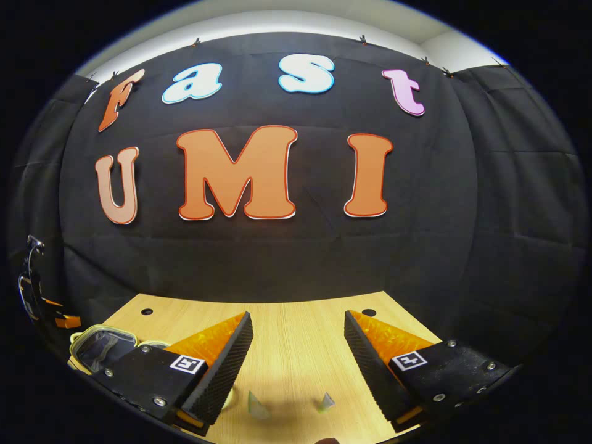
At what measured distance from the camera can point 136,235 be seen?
0.542m

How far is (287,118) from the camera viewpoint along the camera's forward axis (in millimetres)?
505

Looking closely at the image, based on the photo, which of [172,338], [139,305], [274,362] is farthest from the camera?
[139,305]

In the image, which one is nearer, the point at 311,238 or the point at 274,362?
the point at 274,362

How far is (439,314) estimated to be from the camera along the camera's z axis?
67.0 cm

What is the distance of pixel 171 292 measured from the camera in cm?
63.8

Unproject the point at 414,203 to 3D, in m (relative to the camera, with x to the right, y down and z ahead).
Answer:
(0.440, -0.083, 0.645)

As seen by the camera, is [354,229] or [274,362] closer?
[274,362]

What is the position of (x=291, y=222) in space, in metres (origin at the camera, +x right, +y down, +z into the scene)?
(-0.014, 0.001, 0.594)

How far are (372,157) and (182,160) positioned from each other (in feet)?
1.919

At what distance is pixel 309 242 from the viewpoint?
625 millimetres

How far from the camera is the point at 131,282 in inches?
23.33

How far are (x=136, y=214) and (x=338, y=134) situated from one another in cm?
72.6

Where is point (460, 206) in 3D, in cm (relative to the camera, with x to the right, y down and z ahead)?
(67.0, -8.0, 60.0)

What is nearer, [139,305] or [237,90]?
[237,90]

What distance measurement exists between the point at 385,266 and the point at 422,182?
15.64 inches

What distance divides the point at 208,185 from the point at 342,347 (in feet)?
2.126

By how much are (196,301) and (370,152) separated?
2.935 ft

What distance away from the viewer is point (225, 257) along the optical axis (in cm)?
60.9

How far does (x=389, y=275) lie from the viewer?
0.726 m

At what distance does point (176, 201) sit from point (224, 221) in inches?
6.80

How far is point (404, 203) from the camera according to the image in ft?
2.095

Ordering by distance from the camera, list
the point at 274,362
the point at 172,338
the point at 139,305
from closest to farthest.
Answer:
the point at 274,362
the point at 172,338
the point at 139,305
